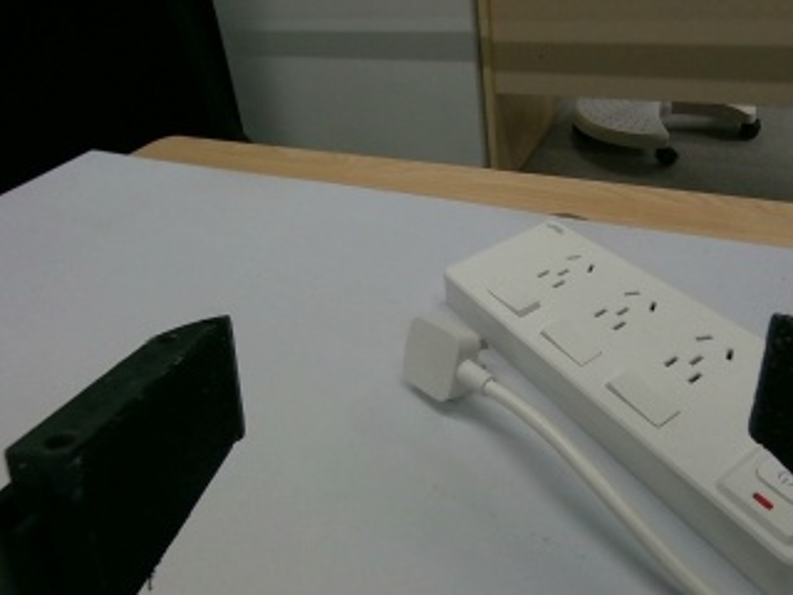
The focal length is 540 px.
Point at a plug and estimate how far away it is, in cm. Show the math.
Position in the image: (444, 343)
Endpoints: (432, 396), (449, 321)
Apparent size = √((449 − 432)² + (396 − 321)²) = 77 px
Real size ≈ 3.8 cm
Distance = focal length × real size / apparent size = 540 × 3.8 / 77 = 26.6 cm
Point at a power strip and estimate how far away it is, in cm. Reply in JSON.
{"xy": [645, 365], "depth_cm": 24.3}
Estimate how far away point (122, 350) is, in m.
0.33
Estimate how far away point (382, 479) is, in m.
0.24
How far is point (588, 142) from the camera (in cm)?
194.9
